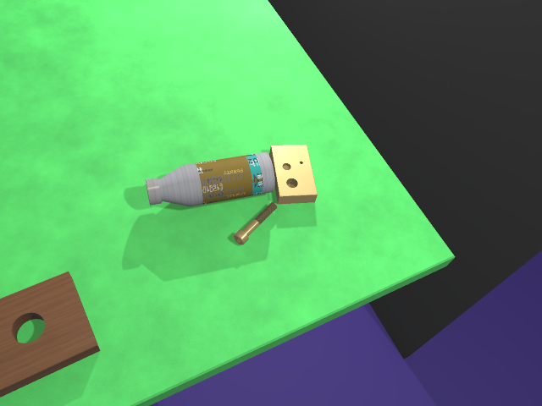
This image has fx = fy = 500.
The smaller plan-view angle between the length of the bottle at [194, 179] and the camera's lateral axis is 16 deg.
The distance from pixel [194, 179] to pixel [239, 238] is 8cm.
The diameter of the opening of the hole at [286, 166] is 1cm.
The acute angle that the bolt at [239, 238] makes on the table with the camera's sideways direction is 51 deg.
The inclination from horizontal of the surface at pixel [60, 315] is 0 deg.
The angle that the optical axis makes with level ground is 57 deg.
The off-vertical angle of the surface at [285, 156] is 90 deg.
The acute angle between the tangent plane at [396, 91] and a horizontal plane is 90 deg.
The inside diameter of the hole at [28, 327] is 3cm.
